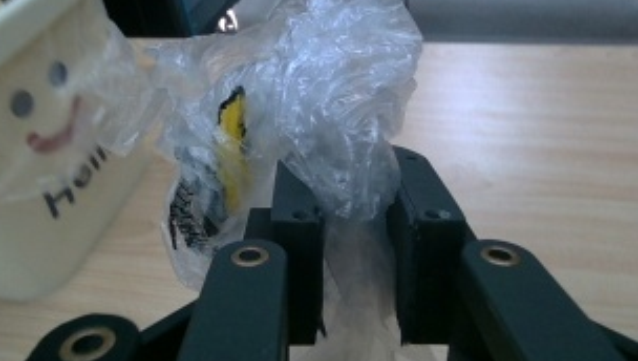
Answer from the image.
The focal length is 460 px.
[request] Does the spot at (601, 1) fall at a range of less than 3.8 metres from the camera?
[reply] Yes
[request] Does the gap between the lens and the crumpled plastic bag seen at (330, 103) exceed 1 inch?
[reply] Yes
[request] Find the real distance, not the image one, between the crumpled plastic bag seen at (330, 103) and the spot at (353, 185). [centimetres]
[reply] ~1.8 centimetres
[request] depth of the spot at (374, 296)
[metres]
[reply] ~0.090 metres
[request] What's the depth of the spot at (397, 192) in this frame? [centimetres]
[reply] ~8.6 centimetres
